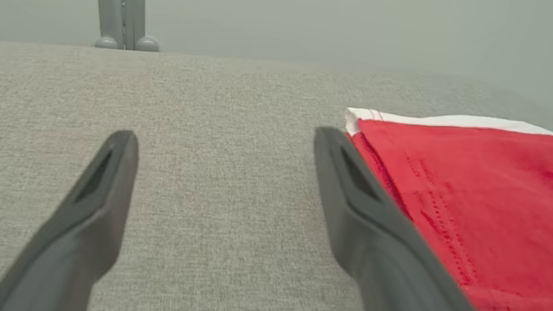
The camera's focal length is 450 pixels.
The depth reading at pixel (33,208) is 0.225 meters.
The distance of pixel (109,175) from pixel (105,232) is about 0.014 meters.
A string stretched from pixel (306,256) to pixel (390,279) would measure 0.171 meters.
